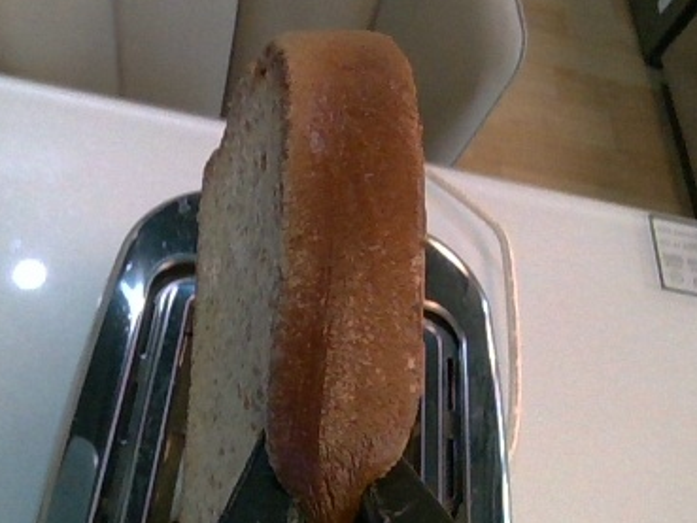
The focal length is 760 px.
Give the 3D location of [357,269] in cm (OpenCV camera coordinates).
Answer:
(0.1, 0.1, 8.4)

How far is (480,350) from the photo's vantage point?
11.59 inches

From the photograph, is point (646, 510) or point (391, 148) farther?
point (646, 510)

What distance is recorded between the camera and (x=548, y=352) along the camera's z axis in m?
0.549

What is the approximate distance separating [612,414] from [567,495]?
74mm

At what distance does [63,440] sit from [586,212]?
1.642ft

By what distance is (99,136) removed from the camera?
1.837 feet

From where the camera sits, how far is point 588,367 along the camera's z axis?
551mm

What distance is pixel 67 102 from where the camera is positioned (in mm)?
572

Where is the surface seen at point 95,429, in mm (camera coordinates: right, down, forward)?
(-82, 55, 237)

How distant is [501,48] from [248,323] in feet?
2.188

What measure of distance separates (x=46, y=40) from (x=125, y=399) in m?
0.486

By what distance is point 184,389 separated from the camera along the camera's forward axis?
257 mm

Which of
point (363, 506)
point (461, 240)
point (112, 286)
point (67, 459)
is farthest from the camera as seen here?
point (461, 240)

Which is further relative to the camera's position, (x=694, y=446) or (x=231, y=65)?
(x=231, y=65)

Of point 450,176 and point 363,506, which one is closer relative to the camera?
point 363,506

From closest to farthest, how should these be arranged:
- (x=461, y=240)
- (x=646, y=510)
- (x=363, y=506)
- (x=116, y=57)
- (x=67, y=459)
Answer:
1. (x=363, y=506)
2. (x=67, y=459)
3. (x=646, y=510)
4. (x=461, y=240)
5. (x=116, y=57)

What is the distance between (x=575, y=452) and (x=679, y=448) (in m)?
0.078

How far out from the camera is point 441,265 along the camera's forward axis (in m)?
0.309

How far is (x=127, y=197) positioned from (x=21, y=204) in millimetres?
74

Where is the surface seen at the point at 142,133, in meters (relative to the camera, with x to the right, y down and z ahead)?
(-0.161, -0.101, 0.574)

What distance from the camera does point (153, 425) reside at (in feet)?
0.805

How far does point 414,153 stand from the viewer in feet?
0.299
